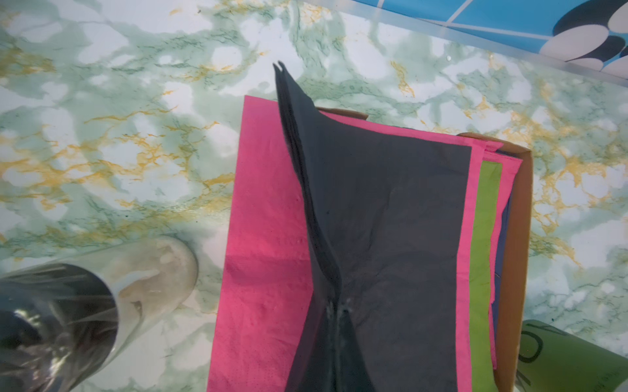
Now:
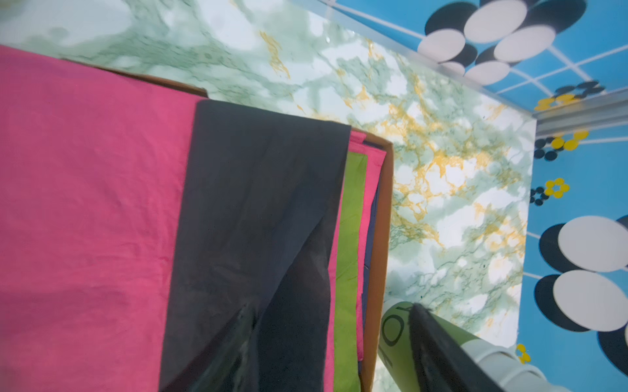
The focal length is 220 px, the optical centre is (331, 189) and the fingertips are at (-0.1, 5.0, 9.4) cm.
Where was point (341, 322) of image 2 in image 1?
[475, 326]
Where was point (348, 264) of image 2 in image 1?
[480, 269]
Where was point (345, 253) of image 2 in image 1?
[478, 258]
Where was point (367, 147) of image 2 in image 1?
[501, 155]
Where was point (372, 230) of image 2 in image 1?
[503, 238]
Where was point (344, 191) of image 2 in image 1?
[478, 198]
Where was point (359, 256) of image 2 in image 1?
[490, 263]
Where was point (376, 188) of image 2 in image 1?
[509, 196]
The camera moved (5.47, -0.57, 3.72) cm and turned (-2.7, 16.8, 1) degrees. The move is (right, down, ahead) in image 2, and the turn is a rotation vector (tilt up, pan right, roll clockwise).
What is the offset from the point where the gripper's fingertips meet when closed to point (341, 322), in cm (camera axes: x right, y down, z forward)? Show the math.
Match in image 1: (475, 326)
Lens distortion: small
With the camera's turn undone = (475, 326) rotated by (2.7, -16.8, -1) degrees = (395, 294)
Disparity in x = 395 − 341 = 54 px
Pixels from centre = 395 − 331 = 64 px
Depth = (focal length × move right − pixels from centre × move ahead) ÷ disparity = (220 × 5.47 − 64 × 3.72) ÷ 54 = (1203.4 − 238.08) ÷ 54 = 965.32 ÷ 54 = 17.9 cm
Right of the camera ≈ 0.8 cm
Down from the camera ≈ 10.3 cm
Offset = (right, down, depth) − fingertips = (0.8, 10.3, 17.9) − (-0.1, 5.0, 9.4) = (0.9, 5.3, 8.5) cm
Is that point where the fingertips would close? no
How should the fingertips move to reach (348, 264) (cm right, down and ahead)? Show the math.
Match in image 1: (480, 269)
Lens distortion: small
With the camera's turn undone = (480, 269) rotated by (2.7, -16.8, -1) degrees = (399, 246)
Disparity in x = 399 − 348 = 51 px
Pixels from centre = 399 − 331 = 68 px
Depth = (focal length × move right − pixels from centre × move ahead) ÷ disparity = (220 × 5.47 − 68 × 3.72) ÷ 51 = (1203.4 − 252.96) ÷ 51 = 950.44 ÷ 51 = 18.6 cm
Right of the camera ≈ 1.5 cm
Down from the camera ≈ 6.0 cm
Offset = (right, down, depth) − fingertips = (1.5, 6.0, 18.6) − (-0.1, 5.0, 9.4) = (1.6, 1.0, 9.2) cm
Is that point where the fingertips would close? no
